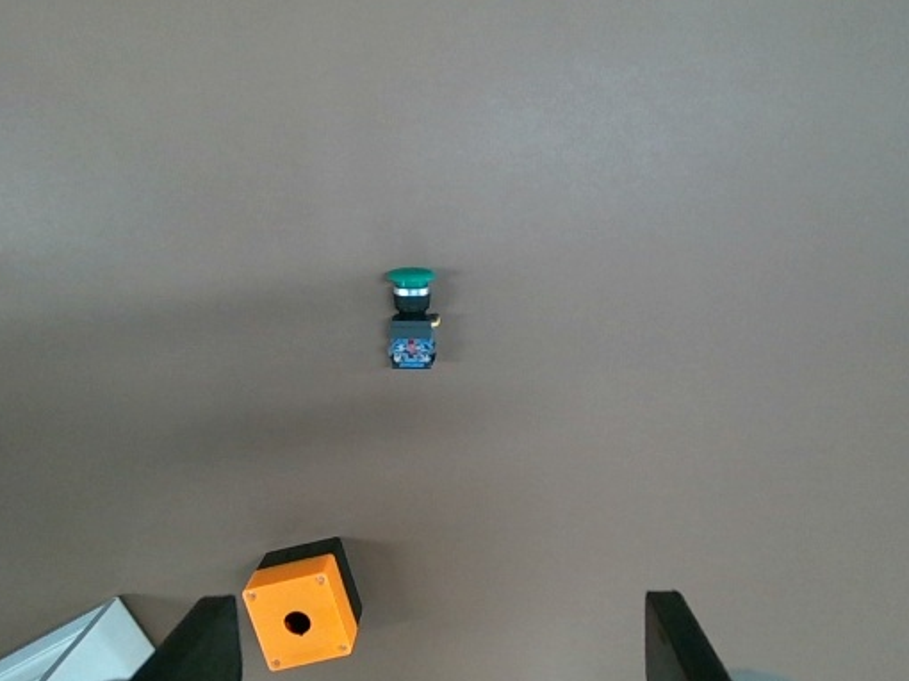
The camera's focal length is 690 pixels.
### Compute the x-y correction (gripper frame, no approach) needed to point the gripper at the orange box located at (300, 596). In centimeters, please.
Move the gripper 14.0 centimeters left and 18.3 centimeters down.

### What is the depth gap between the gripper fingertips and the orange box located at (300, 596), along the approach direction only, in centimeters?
Something like 38.1 centimeters.

